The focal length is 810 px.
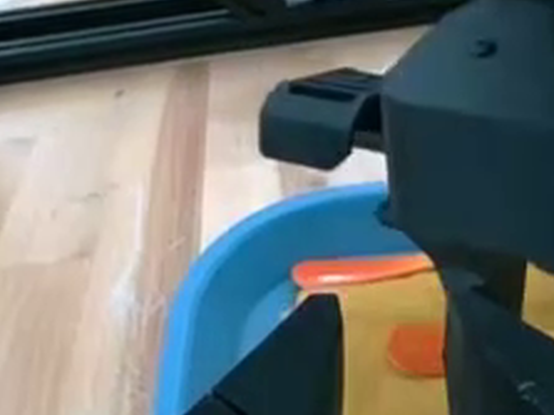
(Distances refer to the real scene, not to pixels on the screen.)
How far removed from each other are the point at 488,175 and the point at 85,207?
0.27 metres

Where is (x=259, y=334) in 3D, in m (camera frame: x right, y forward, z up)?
(-0.006, 0.291, -0.045)

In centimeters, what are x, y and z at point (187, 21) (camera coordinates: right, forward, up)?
(-5.4, 49.0, 11.4)

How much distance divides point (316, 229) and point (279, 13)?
20.5 cm

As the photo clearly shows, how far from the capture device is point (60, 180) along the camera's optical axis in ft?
1.31

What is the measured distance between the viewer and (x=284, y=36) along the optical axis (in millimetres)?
482

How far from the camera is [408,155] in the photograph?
151 millimetres

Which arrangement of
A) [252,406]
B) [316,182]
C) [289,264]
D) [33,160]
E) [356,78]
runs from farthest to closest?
1. [33,160]
2. [316,182]
3. [289,264]
4. [356,78]
5. [252,406]

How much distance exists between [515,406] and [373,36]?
0.42 metres

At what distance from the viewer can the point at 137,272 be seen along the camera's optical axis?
0.34m

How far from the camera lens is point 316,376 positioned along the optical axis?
0.08 m

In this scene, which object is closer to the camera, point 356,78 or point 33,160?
point 356,78

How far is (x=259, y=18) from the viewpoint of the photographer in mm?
476

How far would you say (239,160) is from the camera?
39.2 cm

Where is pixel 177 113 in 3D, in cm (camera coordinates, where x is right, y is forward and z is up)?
(-5.3, 43.8, 5.1)

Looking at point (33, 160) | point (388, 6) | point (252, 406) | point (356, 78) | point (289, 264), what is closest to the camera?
point (252, 406)

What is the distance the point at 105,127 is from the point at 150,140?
32 millimetres

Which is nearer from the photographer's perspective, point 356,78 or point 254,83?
point 356,78

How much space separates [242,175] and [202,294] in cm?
10.4

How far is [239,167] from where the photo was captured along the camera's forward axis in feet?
1.27

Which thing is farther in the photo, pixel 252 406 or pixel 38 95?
pixel 38 95

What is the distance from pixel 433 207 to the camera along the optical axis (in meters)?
0.15

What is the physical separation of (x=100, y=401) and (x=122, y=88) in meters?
0.24
